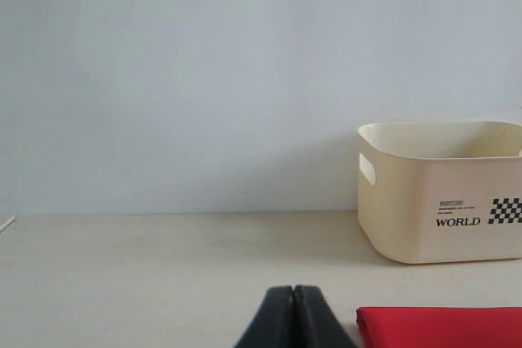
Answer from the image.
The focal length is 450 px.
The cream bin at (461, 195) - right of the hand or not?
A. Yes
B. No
A
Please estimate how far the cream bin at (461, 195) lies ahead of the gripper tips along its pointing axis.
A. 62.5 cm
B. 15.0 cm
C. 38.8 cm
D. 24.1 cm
C
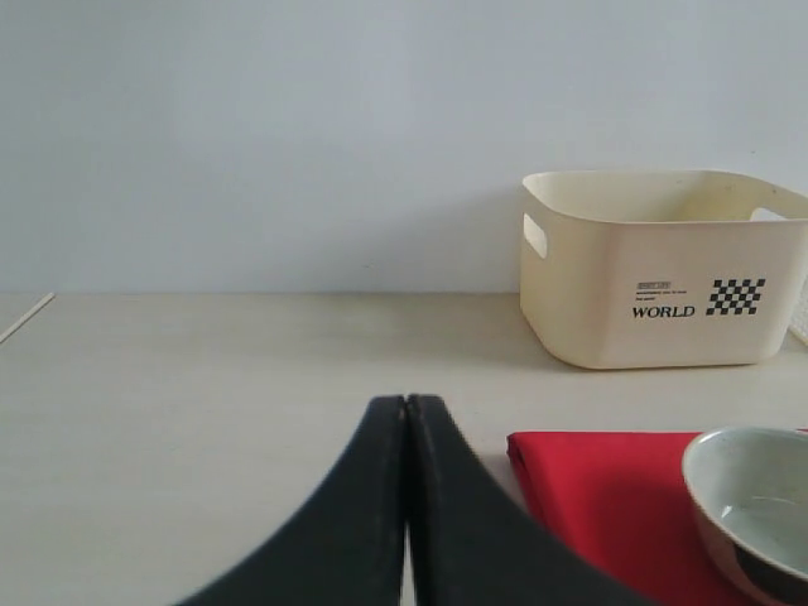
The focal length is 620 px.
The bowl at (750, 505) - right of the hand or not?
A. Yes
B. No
A
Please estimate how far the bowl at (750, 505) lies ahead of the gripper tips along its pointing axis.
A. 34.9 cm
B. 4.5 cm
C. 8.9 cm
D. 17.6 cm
D
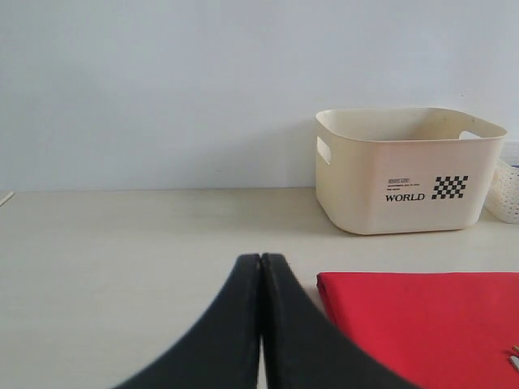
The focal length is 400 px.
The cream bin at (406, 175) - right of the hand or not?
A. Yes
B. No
A
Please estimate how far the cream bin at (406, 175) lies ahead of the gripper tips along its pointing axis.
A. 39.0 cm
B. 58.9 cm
A
